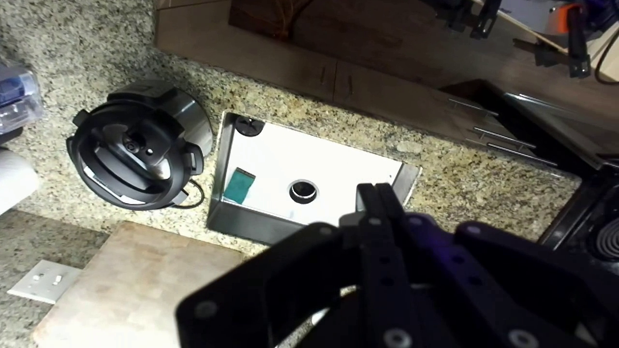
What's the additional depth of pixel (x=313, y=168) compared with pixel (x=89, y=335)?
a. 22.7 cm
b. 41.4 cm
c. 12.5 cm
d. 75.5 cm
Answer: a.
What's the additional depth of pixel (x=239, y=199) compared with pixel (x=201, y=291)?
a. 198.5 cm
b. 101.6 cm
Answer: b.
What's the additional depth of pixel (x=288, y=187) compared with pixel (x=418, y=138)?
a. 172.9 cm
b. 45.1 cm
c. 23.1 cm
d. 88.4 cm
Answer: c.
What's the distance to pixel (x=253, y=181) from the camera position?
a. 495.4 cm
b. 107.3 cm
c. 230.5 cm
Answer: b.
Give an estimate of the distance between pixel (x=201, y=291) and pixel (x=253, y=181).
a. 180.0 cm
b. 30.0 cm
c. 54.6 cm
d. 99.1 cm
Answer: d.
